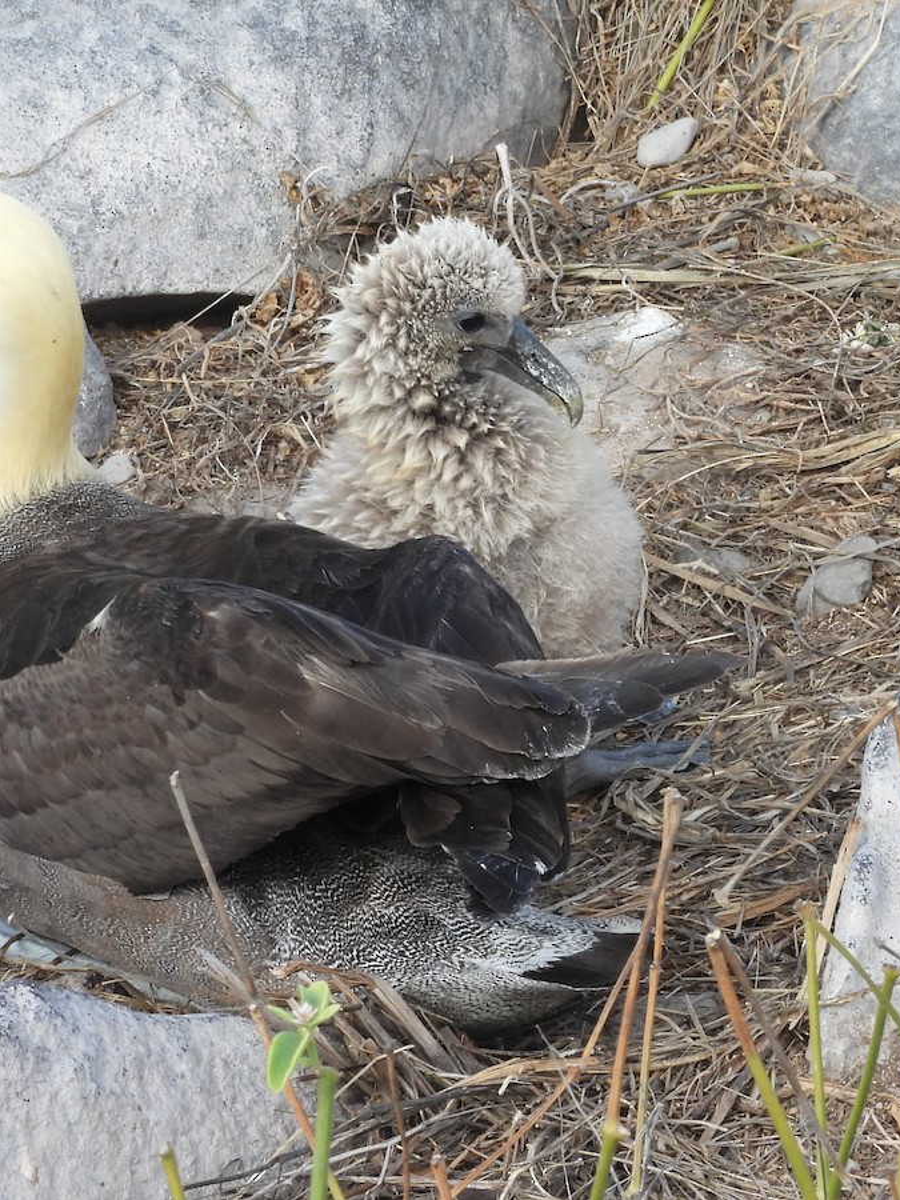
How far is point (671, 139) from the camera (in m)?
5.855
